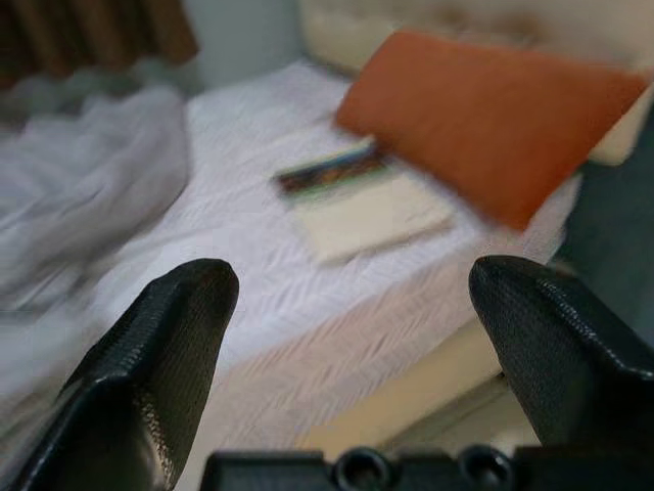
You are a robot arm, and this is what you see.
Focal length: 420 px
Query: Given the spot at pixel (x=115, y=60) and the spot at pixel (x=67, y=285), return the one closer to the camera.
Result: the spot at pixel (x=67, y=285)
Query: Given the spot at pixel (x=175, y=40) and the spot at pixel (x=566, y=207), return the one closer to the camera.
Result: the spot at pixel (x=566, y=207)
Query: Given the spot at pixel (x=188, y=193) and the spot at pixel (x=637, y=125), return the one closer to the camera.
Result: the spot at pixel (x=637, y=125)
Query: the camera and the spot at pixel (x=629, y=147) more than 56 inches apart? Return a boolean.
Result: false
